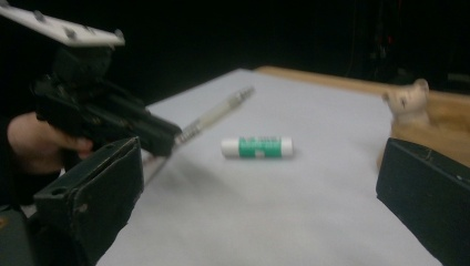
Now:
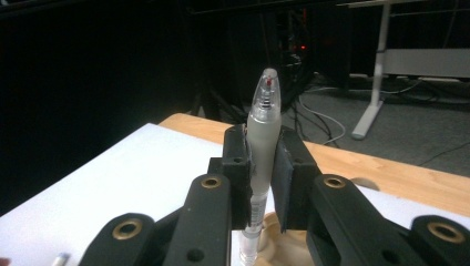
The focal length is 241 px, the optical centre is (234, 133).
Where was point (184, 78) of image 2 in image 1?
[261, 54]
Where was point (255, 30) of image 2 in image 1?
[344, 10]
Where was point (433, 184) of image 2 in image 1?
out of view
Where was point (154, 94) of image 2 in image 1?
[231, 65]
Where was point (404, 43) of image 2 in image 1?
out of view
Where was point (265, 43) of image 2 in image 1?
[352, 25]
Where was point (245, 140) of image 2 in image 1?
on the gripper
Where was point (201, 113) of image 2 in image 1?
hidden
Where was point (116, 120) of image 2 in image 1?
[196, 82]
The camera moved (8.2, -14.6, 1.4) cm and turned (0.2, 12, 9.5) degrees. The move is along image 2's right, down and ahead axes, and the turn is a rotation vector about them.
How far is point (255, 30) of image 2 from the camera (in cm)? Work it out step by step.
Same point in image 1: (344, 10)
Lens distortion: small
With the camera's turn undone = (344, 10) rotated by (-0.2, -12, -9.5) degrees = (268, 7)
Parallax in y = 7 − 30 = -23 px
Pixels from centre = 7 − 133 = -126 px
Depth = (focal length × move down − pixels from centre × move ahead) / parallax = (241 × (-14.6) − (-126) × 1.4) / (-23) = (-3518.6 − (-176.4)) / (-23) = -3342.2 / (-23) = 145.3 cm
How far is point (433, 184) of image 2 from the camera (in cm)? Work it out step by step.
Same point in image 1: out of view, so can't triangulate
Depth ≈ 35.5 cm
